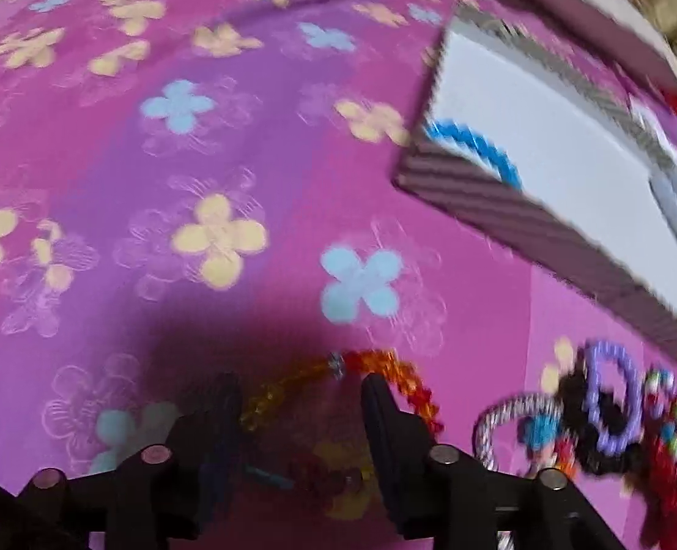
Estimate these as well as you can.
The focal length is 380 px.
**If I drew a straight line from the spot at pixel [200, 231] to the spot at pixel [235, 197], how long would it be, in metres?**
0.023 m

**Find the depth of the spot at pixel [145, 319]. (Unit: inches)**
5.1 in

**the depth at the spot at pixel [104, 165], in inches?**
5.9 in

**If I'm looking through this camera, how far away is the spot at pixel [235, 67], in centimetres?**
19.7 cm

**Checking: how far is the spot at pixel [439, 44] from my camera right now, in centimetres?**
27.2 cm

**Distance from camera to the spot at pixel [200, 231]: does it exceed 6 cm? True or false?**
True

